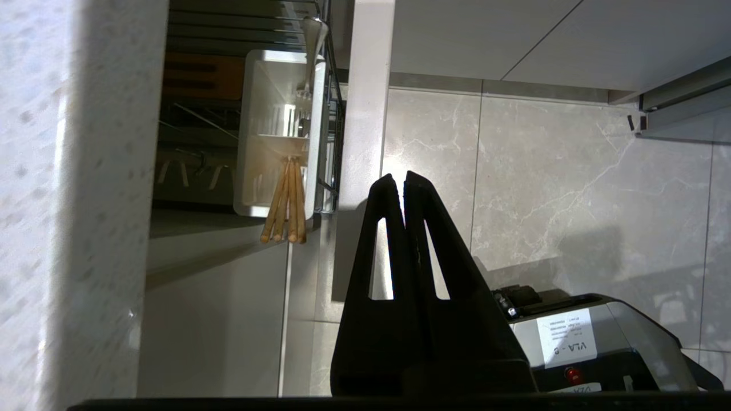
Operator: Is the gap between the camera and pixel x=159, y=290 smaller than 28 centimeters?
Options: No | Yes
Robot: Yes
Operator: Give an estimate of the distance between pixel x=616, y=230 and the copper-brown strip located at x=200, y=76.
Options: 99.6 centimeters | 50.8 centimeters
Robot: 99.6 centimeters
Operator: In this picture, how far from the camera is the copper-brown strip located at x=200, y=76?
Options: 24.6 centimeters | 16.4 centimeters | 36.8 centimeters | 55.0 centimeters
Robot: 36.8 centimeters
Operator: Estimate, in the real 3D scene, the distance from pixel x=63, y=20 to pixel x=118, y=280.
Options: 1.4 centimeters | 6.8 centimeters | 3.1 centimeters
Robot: 6.8 centimeters
